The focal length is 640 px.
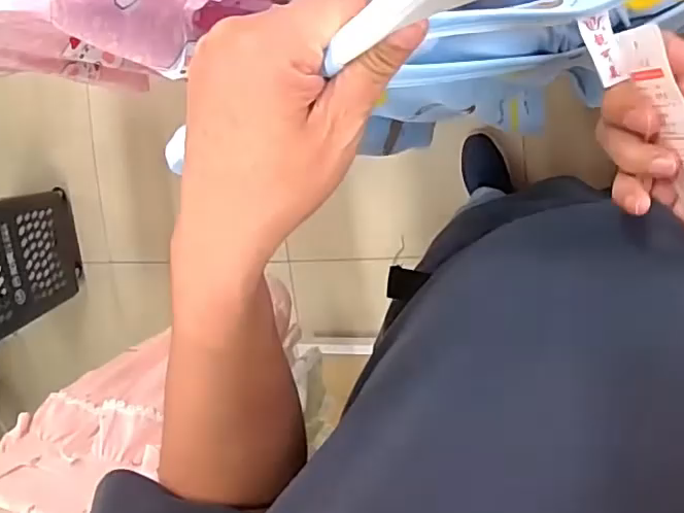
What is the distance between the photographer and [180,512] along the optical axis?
0.321 meters

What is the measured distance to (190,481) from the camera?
0.330 metres

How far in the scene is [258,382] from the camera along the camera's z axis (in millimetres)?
306

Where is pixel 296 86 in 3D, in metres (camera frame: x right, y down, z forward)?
(-0.018, -0.062, 0.228)

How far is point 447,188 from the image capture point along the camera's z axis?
1335 millimetres

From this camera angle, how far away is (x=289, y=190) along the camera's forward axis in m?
0.241

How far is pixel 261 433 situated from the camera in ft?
1.049

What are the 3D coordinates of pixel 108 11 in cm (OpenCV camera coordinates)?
(-22.4, -21.3, 52.7)

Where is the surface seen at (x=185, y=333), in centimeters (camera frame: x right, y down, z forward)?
(-7.4, 3.7, 29.2)

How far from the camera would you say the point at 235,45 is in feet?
0.741

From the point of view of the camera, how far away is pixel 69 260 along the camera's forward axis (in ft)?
5.518

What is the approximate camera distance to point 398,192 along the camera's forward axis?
4.559 feet
